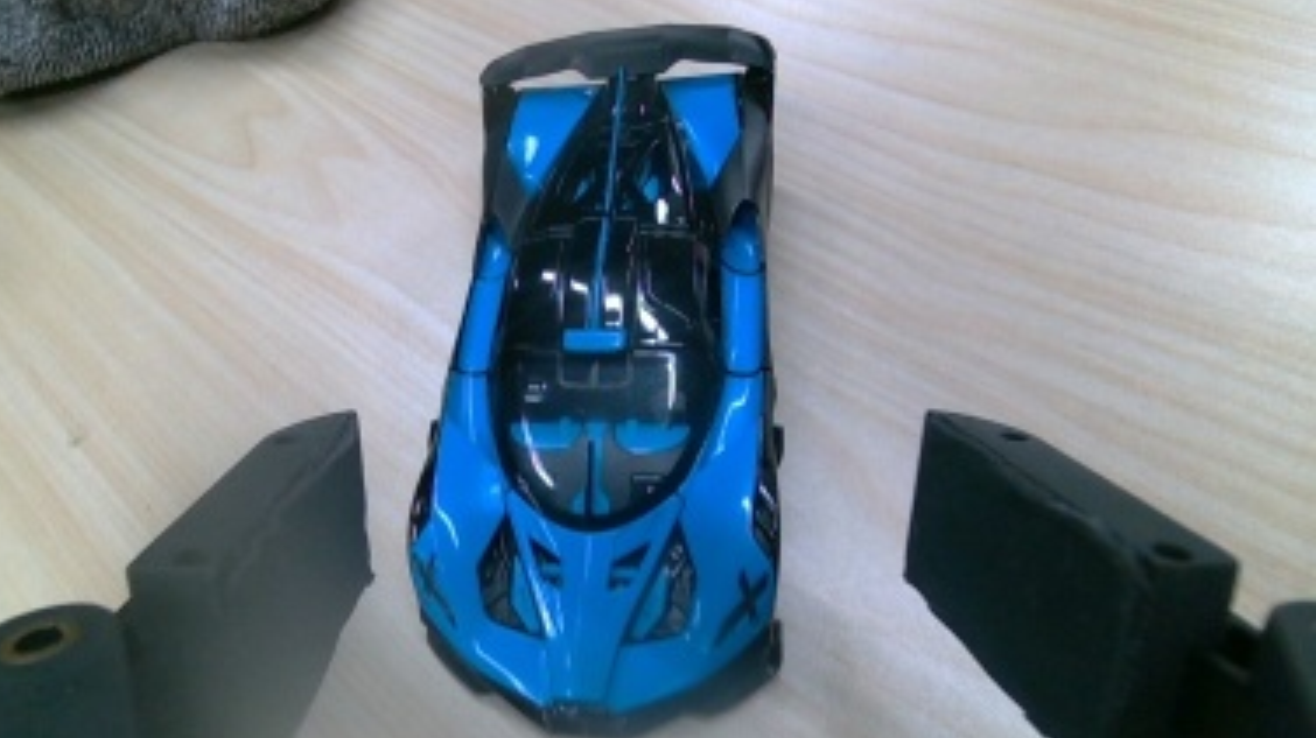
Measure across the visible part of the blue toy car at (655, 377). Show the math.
True span ~ 6.3 cm
Opposite edges: (448, 374), (770, 379)
Apparent span = sqrt((770 - 448)**2 + (379 - 374)**2) = 322 px
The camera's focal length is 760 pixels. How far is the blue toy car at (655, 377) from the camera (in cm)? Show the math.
Distance from the camera = focal length * true span / apparent span = 760 * 6.3 / 322 = 14.9 cm
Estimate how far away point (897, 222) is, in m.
0.181
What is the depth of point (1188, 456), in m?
0.145
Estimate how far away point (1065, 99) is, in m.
0.190
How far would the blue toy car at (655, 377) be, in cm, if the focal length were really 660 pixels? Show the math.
Distance from the camera = focal length * true span / apparent span = 660 * 6.3 / 322 = 12.9 cm
